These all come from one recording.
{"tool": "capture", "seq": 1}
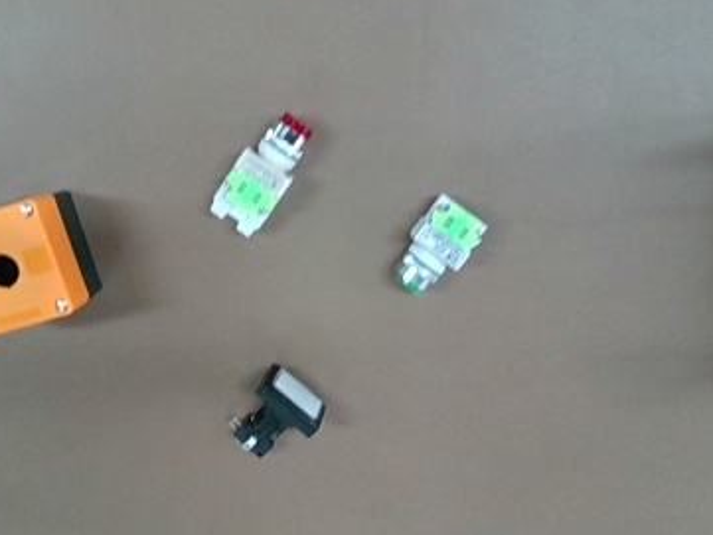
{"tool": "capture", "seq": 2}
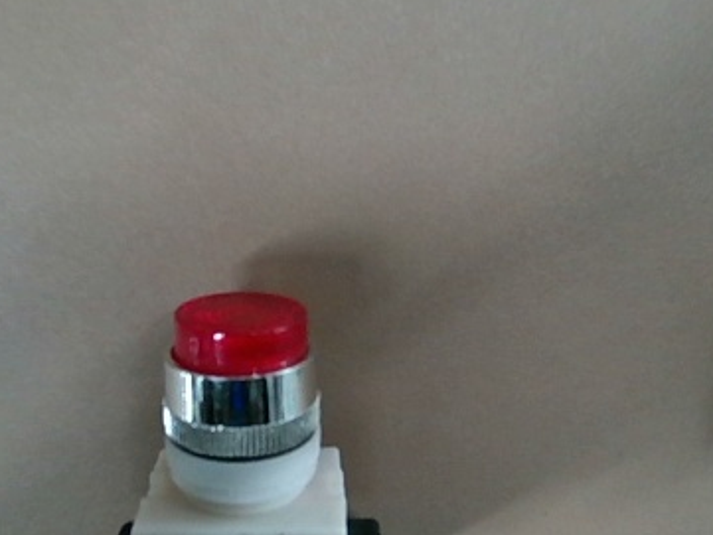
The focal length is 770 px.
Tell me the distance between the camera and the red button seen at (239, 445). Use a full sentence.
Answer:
From the lens, the red button seen at (239, 445) is about 0.126 m away.
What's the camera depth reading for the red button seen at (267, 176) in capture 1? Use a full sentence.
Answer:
In camera coordinates, the red button seen at (267, 176) in capture 1 has a depth of 0.497 m.
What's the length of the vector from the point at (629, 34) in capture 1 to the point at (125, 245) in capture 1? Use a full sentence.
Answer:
The point at (629, 34) in capture 1 and the point at (125, 245) in capture 1 are 0.367 m apart.
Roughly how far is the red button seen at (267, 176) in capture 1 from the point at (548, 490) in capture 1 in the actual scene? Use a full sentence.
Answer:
The vector from the red button seen at (267, 176) in capture 1 to the point at (548, 490) in capture 1 has a length of 0.312 m.
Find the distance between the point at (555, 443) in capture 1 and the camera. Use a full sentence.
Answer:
The depth of the point at (555, 443) in capture 1 is 0.570 m.
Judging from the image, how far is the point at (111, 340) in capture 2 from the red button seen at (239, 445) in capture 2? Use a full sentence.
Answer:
As the crow flies, the point at (111, 340) in capture 2 to the red button seen at (239, 445) in capture 2 is 0.040 m.
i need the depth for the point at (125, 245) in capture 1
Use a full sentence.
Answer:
From the lens, the point at (125, 245) in capture 1 is about 0.534 m away.
